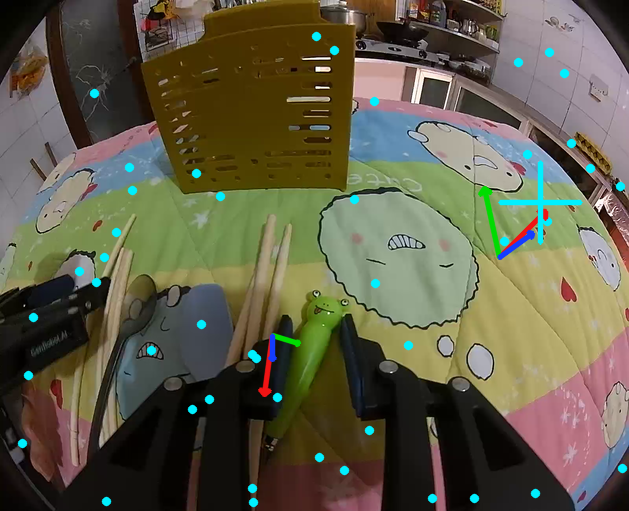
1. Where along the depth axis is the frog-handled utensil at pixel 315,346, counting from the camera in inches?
4.3 in
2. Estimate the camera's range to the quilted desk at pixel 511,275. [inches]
5.4 in
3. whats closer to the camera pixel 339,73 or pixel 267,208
Pixel 339,73
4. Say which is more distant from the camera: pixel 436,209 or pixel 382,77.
Pixel 382,77
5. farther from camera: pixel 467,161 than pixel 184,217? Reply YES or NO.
YES
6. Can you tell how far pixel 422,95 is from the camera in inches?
41.7 in
